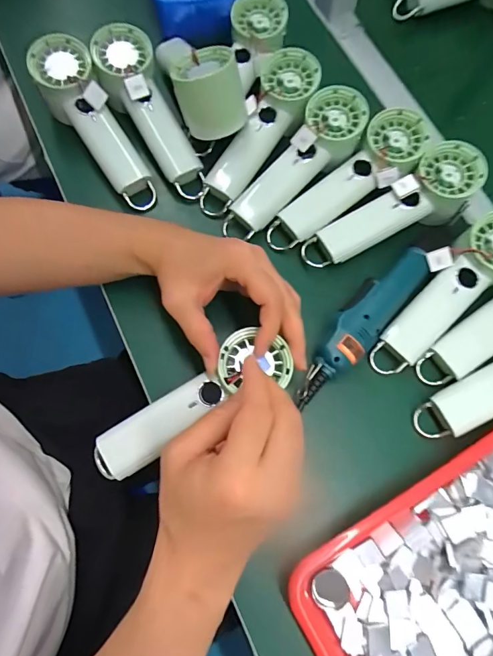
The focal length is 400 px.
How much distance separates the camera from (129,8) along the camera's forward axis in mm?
557

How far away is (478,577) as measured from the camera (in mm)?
329

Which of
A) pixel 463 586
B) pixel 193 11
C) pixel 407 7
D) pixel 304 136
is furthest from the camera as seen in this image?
pixel 407 7

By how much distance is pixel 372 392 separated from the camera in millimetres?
395

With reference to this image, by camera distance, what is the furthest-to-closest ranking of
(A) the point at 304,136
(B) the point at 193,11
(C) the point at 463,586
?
(B) the point at 193,11 > (A) the point at 304,136 > (C) the point at 463,586

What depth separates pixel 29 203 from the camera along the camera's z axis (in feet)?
1.24

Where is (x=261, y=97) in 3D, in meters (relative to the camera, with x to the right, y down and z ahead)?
(0.016, -0.247, 0.424)

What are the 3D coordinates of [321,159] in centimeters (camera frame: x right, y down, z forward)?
(8.0, -18.0, 42.4)

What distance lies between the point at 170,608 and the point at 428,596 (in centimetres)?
22.3

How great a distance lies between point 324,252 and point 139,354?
0.727ft

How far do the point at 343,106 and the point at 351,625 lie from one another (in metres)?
0.49

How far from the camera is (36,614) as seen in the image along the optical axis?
355 mm

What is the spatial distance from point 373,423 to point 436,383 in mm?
73

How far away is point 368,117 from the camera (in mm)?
402

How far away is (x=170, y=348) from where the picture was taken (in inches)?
16.12

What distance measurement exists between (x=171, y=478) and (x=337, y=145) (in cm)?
35.8

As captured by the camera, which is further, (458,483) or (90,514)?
(90,514)

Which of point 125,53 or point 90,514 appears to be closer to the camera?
point 125,53

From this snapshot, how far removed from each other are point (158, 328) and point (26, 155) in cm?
50.0

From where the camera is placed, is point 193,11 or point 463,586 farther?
point 193,11

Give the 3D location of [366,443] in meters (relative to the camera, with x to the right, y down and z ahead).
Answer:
(0.117, 0.113, 0.385)

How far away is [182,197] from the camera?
0.44 metres

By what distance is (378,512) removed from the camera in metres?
0.34
